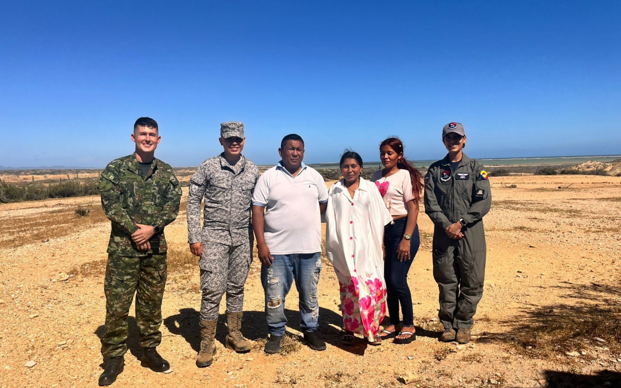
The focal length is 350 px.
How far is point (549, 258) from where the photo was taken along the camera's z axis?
695cm

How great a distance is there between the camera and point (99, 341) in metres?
3.93

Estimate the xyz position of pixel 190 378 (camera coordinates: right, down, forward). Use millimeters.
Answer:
(-1106, 1700, 3244)

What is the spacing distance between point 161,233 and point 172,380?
53.0 inches

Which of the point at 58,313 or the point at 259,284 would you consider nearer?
the point at 58,313

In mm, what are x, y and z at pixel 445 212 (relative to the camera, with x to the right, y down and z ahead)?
(1406, 189, 3666)

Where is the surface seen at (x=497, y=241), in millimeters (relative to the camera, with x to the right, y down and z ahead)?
(4462, 1140, 8406)

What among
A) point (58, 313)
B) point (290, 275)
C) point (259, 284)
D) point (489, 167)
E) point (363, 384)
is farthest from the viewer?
point (489, 167)

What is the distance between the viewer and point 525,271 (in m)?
6.32

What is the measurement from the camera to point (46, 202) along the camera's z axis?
21703 mm

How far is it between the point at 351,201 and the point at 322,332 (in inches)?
68.6

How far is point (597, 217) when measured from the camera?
10719mm

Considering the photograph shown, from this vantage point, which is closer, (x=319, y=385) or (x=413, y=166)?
(x=319, y=385)

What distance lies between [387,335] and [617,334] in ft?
7.06

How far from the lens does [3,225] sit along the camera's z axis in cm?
1230

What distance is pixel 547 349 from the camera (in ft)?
10.7

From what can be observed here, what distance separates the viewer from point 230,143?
347cm

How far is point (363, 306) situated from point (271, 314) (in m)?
0.93

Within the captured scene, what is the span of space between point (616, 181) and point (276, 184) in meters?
26.8

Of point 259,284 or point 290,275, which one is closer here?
point 290,275

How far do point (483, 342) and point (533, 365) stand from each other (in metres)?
0.59

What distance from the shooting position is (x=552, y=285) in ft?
17.9

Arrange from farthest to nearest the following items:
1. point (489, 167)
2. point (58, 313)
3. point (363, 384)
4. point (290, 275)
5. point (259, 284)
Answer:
point (489, 167), point (259, 284), point (58, 313), point (290, 275), point (363, 384)
